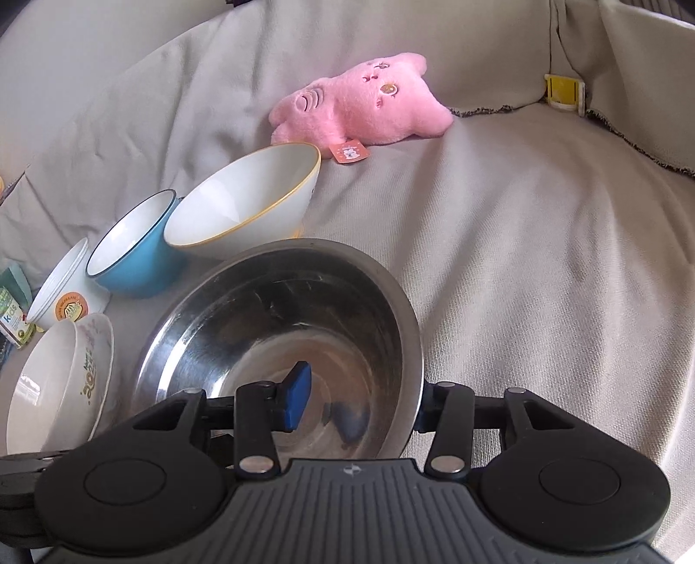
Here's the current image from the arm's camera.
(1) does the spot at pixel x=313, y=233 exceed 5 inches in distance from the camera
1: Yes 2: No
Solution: 1
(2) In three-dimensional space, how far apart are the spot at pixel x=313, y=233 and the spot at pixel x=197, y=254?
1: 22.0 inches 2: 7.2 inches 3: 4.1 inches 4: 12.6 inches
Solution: 3
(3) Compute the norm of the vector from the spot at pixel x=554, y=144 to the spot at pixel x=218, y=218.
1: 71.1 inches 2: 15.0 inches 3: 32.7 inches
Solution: 2
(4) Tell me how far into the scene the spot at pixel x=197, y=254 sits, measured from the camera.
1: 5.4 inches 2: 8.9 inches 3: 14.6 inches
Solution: 2
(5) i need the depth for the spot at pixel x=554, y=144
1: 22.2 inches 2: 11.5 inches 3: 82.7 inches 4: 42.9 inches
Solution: 2
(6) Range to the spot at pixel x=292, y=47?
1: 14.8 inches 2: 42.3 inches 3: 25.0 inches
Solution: 1
